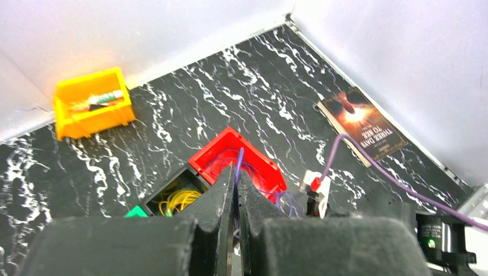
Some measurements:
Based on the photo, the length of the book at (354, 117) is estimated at 21 cm.
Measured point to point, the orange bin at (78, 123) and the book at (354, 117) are 67 cm apart.
